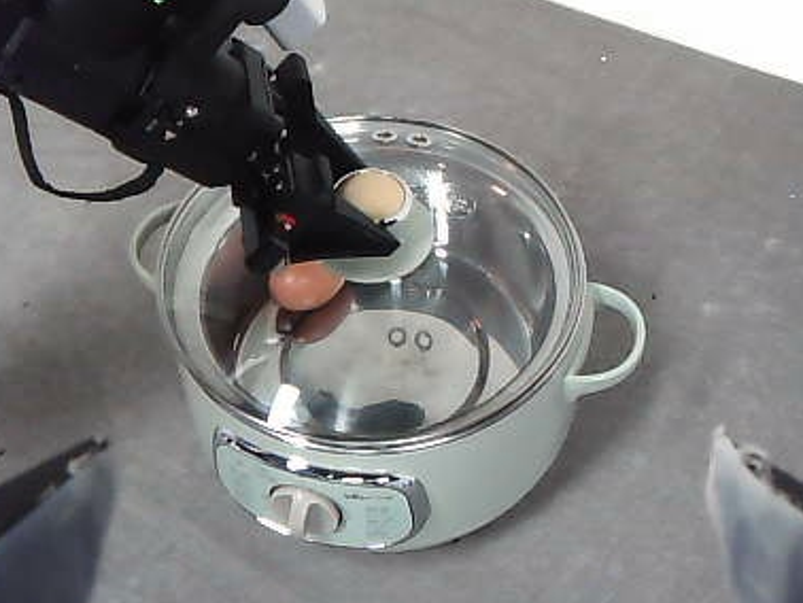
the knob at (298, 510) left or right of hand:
Left.
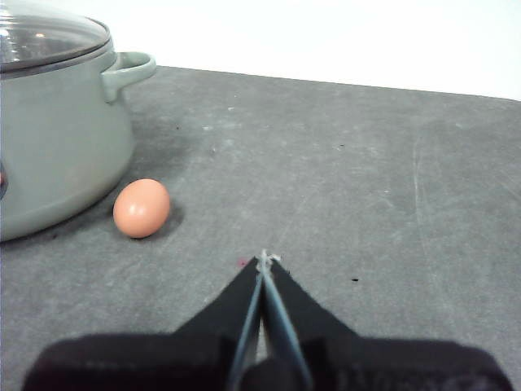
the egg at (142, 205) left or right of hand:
Left.
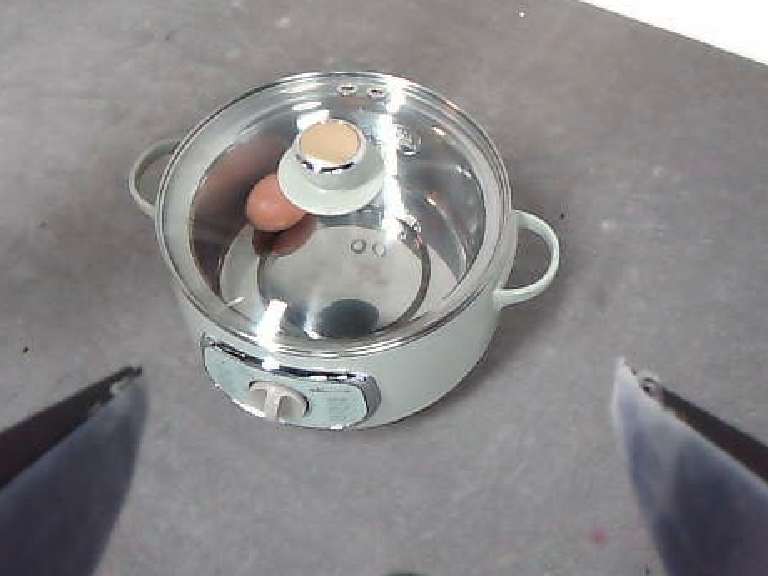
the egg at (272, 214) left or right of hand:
Left.
